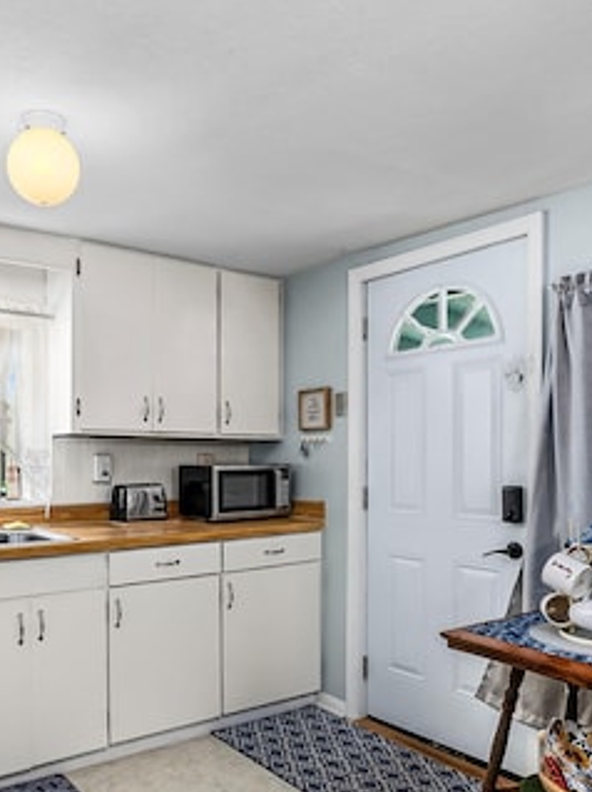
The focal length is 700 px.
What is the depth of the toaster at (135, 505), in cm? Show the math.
Edge pixels: (110, 504), (168, 502)
True size ≈ 29.5 cm
Size in pixels = √((168 − 110)² + (504 − 502)²) = 58 px
Distance = focal length × true size ÷ size in pixels = 700 × 29.5 ÷ 58 = 356.0 cm
